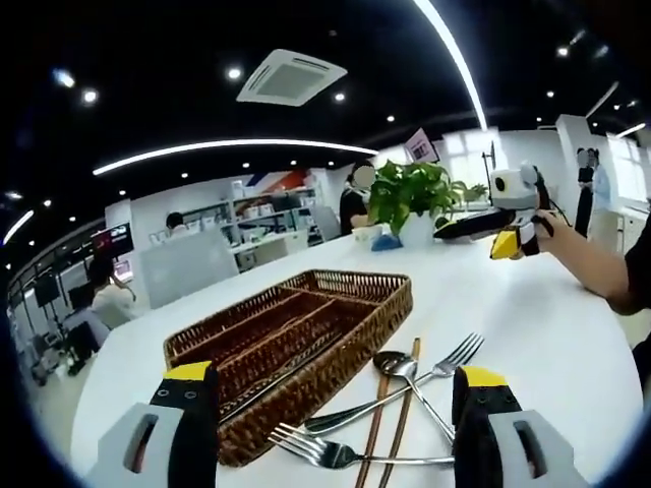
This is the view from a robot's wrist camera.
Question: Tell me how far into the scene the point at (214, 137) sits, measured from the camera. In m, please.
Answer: about 2.594 m

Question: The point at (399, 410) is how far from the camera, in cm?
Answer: about 15.3 cm

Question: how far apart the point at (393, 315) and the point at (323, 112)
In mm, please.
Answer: about 3664 mm

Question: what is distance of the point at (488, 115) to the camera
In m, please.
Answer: about 2.683 m

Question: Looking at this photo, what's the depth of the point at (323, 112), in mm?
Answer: about 2884 mm

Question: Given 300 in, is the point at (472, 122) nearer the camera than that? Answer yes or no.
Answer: yes

